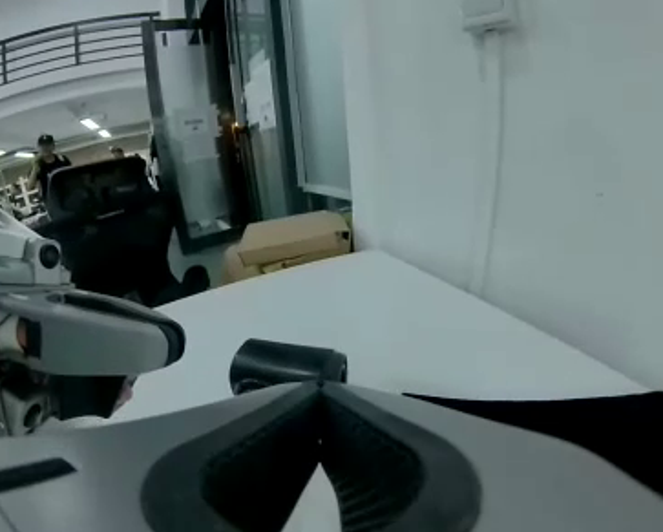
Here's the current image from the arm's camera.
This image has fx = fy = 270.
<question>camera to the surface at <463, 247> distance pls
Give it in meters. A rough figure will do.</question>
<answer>0.53 m.</answer>
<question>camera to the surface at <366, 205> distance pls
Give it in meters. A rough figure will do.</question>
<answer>0.71 m.</answer>
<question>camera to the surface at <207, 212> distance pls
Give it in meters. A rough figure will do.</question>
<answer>2.91 m.</answer>
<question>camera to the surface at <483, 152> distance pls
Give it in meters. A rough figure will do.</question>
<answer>0.43 m.</answer>
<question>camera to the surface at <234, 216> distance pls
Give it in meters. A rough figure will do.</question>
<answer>3.08 m.</answer>
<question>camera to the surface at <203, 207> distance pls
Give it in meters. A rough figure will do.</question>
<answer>2.87 m.</answer>
